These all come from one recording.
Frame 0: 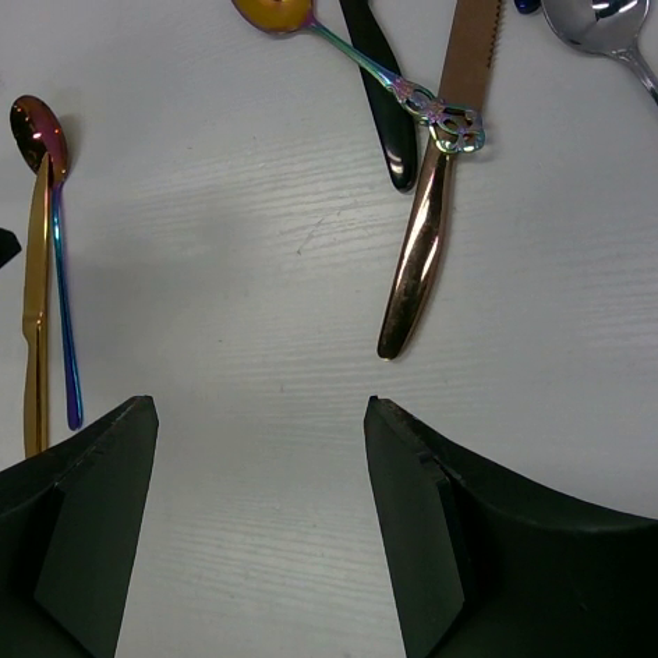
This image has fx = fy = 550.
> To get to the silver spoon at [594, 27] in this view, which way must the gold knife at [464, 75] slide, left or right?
right
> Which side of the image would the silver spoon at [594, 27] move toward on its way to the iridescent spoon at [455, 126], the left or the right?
left
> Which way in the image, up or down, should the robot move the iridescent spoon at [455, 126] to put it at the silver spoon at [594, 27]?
up
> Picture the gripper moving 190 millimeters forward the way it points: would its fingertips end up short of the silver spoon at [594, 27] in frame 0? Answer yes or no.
no
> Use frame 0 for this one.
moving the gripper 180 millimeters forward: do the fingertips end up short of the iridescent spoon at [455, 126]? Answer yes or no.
no
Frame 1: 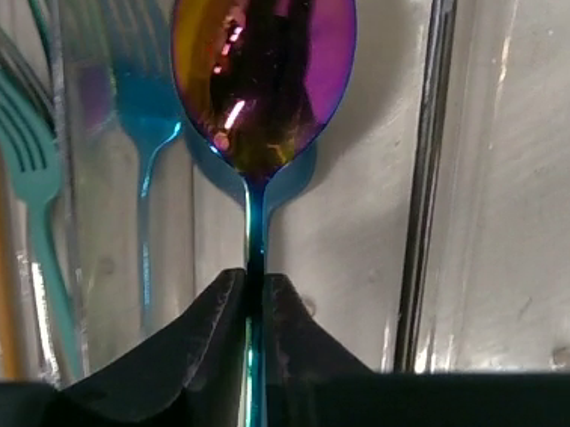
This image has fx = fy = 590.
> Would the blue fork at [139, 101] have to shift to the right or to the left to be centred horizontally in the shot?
right
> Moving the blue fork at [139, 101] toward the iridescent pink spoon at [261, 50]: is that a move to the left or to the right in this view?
right
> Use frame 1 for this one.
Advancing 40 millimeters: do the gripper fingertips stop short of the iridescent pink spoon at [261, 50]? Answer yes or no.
no
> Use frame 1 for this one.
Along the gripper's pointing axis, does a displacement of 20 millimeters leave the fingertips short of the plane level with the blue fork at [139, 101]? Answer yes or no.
yes
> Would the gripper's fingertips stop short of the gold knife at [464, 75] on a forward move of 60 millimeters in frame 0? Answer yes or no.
yes
